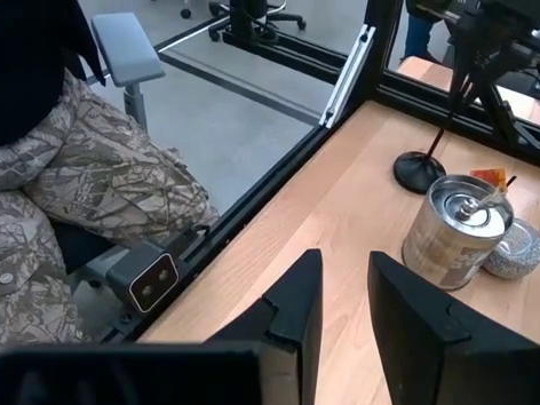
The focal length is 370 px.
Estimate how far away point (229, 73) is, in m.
2.183
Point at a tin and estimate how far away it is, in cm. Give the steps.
Pixel: (454, 236)
Endpoints: (421, 207), (488, 252)
Apparent size = sqrt((488 - 421)**2 + (252 - 207)**2) = 81 px
Physical size ~ 6.8 cm
Distance = focal length * physical size / apparent size = 370 * 6.8 / 81 = 31.1 cm
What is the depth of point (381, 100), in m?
0.575
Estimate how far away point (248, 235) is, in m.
0.393
